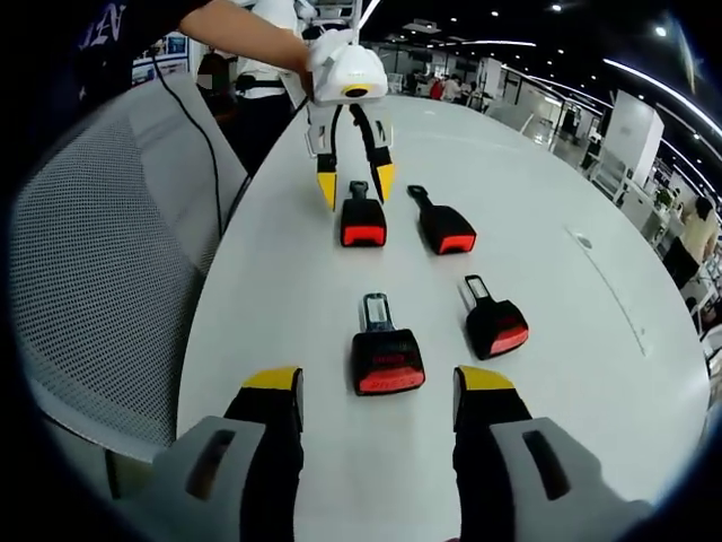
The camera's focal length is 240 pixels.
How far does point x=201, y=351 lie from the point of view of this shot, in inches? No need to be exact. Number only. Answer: 7
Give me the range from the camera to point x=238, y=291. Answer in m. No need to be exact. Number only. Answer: 0.22
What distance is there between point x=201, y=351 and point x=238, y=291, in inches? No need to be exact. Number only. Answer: 3
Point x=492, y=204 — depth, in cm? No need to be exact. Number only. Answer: 38
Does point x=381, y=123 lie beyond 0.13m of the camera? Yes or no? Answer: yes
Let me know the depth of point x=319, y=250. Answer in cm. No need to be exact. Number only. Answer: 27
